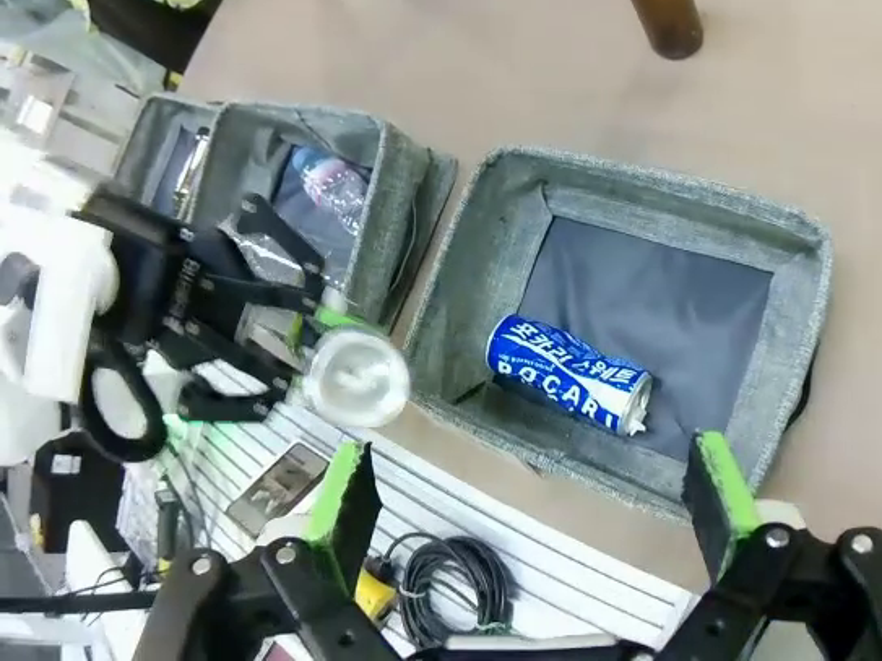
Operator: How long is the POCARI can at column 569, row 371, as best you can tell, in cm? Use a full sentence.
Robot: Measured along its longest side, the POCARI can at column 569, row 371 is about 13.6 cm.
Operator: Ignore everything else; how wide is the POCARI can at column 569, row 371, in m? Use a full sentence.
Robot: The true width of the POCARI can at column 569, row 371 is 0.051 m.
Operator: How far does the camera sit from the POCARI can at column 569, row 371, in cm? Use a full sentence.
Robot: The POCARI can at column 569, row 371 appears at a camera distance of 43.9 cm.
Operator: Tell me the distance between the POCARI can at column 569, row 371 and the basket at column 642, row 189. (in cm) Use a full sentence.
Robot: Measured point to point, the POCARI can at column 569, row 371 and the basket at column 642, row 189 are 14.8 cm apart.
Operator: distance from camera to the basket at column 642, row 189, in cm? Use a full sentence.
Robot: From where the picture was taken, the basket at column 642, row 189 is about 43.4 cm away.
